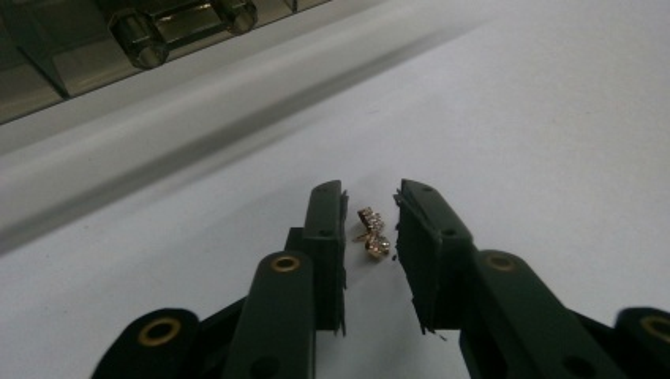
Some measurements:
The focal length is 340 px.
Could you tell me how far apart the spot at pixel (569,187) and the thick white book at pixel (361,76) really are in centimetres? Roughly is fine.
I can't see the thick white book here.
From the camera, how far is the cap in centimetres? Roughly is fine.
I don't see any cap in this image.
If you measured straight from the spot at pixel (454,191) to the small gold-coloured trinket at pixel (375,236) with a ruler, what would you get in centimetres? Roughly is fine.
Straight line: 4 cm.
